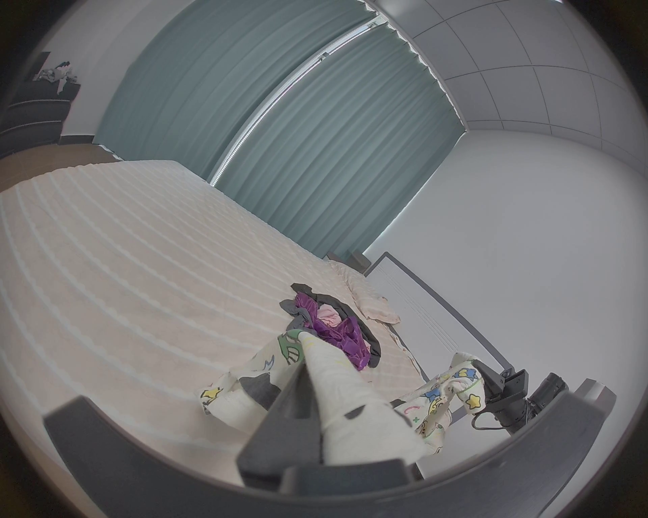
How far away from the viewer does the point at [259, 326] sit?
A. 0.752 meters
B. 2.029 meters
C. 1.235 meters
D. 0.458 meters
D.
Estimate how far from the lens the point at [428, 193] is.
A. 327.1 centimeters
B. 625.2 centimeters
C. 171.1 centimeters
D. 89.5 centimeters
C.
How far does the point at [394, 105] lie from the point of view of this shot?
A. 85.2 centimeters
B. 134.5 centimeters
B.
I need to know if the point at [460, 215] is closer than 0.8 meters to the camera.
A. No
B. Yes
A.
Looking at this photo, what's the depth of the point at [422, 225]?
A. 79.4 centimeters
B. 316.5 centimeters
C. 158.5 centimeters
C.
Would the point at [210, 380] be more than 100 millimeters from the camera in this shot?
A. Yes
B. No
A.
